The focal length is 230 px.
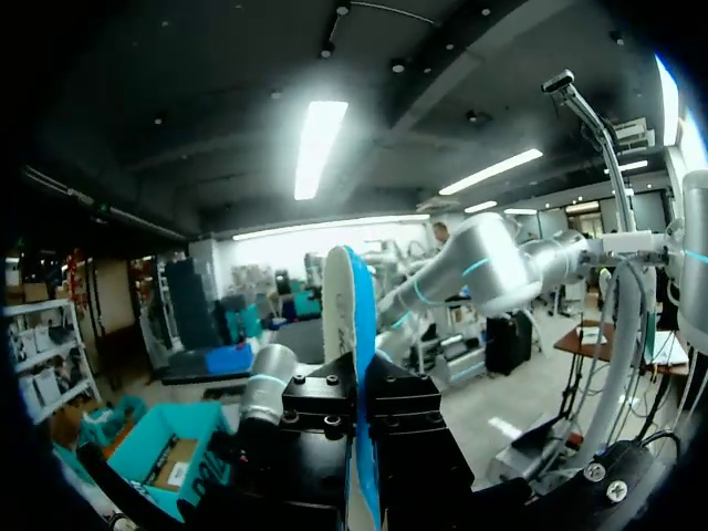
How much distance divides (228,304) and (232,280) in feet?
10.888

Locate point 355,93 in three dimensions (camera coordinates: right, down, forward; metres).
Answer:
(-0.055, -1.890, 1.942)

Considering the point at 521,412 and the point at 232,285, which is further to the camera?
the point at 232,285

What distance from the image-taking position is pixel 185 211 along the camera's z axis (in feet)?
12.441

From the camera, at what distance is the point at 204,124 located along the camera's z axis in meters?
1.834

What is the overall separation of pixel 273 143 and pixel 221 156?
2.621ft

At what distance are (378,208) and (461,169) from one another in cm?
197.1

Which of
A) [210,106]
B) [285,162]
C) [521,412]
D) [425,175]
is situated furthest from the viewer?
[425,175]

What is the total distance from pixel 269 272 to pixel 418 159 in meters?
3.718

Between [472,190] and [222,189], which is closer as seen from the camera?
[222,189]

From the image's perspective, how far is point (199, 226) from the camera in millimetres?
4222

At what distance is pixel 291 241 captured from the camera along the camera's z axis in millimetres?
4897

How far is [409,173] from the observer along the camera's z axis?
4.000 metres

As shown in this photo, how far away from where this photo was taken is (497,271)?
1.099ft

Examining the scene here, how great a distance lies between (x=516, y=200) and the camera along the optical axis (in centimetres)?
493.0

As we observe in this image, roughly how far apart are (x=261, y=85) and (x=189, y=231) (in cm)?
385.4

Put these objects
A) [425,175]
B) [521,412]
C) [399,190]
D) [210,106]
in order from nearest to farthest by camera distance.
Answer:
[521,412] < [210,106] < [425,175] < [399,190]

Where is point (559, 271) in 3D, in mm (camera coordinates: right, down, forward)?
(439, -2, 379)

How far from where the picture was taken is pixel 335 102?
1.415 meters

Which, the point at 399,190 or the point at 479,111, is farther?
the point at 399,190

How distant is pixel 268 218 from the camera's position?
4.631 m

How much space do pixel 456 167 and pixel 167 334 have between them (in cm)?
575.0

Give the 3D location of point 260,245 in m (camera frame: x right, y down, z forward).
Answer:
(-2.193, -0.596, 4.766)
